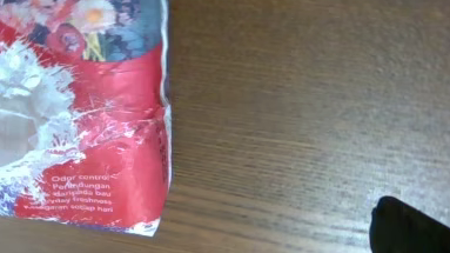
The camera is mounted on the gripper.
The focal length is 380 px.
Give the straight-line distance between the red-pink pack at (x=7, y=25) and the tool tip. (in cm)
~9.0 centimetres.
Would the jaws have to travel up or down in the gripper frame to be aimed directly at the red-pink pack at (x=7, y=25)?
Up.
